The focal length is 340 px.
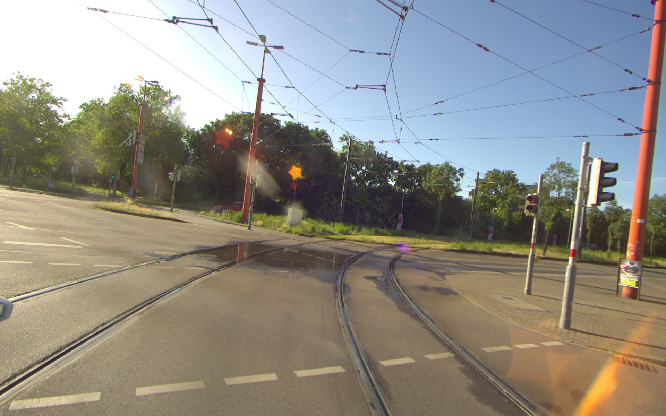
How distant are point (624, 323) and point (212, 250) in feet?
36.3

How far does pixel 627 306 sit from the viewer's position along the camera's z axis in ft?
33.3

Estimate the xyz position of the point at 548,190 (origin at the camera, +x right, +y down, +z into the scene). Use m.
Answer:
(18.96, -2.30, 30.30)

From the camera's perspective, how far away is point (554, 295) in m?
10.7

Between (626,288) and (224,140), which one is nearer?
(626,288)

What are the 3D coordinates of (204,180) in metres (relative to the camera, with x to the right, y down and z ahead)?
(-17.06, -4.64, 44.99)

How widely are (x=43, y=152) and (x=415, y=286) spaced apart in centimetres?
5873

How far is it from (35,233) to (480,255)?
23.4 metres

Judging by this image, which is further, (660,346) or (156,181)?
(156,181)

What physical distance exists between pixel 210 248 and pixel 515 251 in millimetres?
24714

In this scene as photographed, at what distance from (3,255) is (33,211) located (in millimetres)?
10115

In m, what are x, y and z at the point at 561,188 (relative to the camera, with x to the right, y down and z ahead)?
(18.24, -2.25, 27.56)

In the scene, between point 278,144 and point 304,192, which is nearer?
point 278,144

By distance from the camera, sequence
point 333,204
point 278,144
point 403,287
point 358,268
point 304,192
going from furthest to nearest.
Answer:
point 333,204 > point 304,192 > point 278,144 > point 358,268 > point 403,287

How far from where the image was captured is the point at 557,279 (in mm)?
15134

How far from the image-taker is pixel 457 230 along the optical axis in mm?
65107

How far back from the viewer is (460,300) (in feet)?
27.0

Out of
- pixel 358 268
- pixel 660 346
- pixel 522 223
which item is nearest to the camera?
pixel 660 346

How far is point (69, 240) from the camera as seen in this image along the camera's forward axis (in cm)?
898

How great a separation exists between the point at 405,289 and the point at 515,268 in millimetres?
13012

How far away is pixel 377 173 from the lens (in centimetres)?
5606

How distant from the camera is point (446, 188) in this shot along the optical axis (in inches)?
1480

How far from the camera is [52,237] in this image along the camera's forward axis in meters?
9.12
